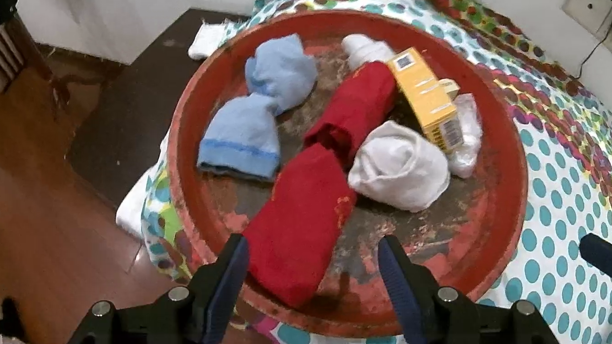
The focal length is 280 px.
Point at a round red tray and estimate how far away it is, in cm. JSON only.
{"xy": [465, 236], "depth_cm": 21.4}
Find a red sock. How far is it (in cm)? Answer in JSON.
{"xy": [293, 235], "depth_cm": 16.9}
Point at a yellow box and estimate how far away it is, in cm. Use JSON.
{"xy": [435, 111], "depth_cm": 18.9}
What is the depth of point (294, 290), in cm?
15.8
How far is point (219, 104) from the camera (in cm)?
26.2
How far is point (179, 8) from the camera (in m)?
0.617
